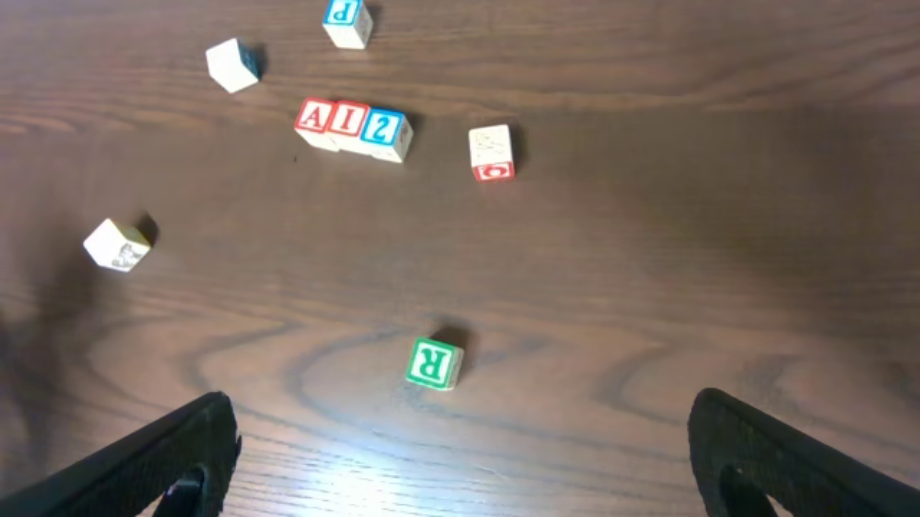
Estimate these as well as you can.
**Question:** Were the wrist camera rolled upside down about its lens axis, would the red-edged block at pixel (492,151) show up to the right or left of the white block at pixel (232,65)?
**Answer:** left

**Question:** To wedge a folded napkin into the gap between the white block at pixel (232,65) and the red-edged block at pixel (492,151), which side of the red-edged block at pixel (492,151) should it go against, from the camera's view: right or left?
**Answer:** left

**Question:** In a NumPy image array indexed as img[row, col] with row 0 at the top, is the row index of the red-edged block at pixel (492,151) smaller than that of the white-green block at pixel (118,246)?
**Answer:** yes

